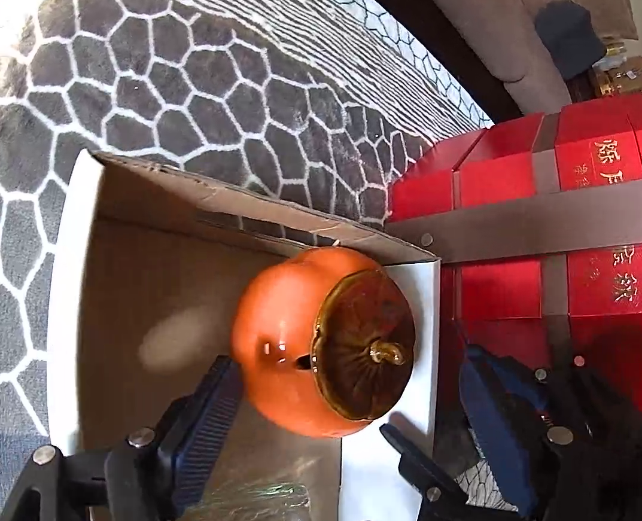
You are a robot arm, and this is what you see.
Which one is closer up, the large red gift box at (581, 237) or pixel (474, 186)?
=> The large red gift box at (581, 237).
Distance, the grey rug at (113, 63) to the large red gift box at (581, 237)? (Unit: centimetres)
=> 26.2cm.
Estimate the distance that separates the orange persimmon-shaped jar at (281, 344) and pixel (243, 145). (Unit: centimetres)
=> 11.7cm.
